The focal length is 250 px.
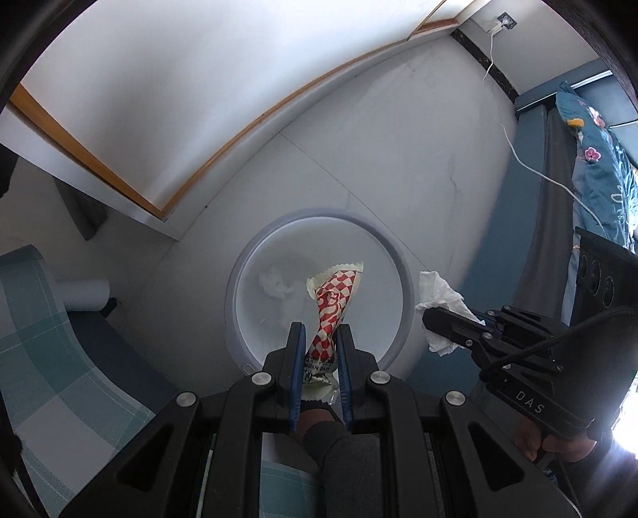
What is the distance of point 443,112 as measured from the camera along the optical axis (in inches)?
22.84

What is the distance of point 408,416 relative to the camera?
0.056 meters

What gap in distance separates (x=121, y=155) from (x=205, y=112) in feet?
0.339

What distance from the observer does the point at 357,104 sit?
0.499 metres

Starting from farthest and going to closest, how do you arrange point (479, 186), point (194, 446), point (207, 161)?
point (479, 186) > point (207, 161) > point (194, 446)

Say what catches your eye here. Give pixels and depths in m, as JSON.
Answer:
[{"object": "wrapper", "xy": [333, 307], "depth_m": 0.112}, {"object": "bin", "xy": [403, 275], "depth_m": 0.260}]

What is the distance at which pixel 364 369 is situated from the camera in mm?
80

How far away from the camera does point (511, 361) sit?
0.093 meters

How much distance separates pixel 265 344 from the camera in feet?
0.822

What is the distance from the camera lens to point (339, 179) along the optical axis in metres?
0.482

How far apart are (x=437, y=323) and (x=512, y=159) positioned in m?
0.901

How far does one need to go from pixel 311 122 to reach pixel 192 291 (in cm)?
42.7

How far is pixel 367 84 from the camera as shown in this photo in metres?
0.511

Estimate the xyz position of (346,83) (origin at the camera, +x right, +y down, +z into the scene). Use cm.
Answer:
(7.3, -48.4, 49.3)

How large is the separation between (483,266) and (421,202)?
8.90 inches

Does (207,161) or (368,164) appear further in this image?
(368,164)

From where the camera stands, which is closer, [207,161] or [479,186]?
[207,161]

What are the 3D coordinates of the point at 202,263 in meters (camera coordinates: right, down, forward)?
(-0.211, -0.015, 0.414)
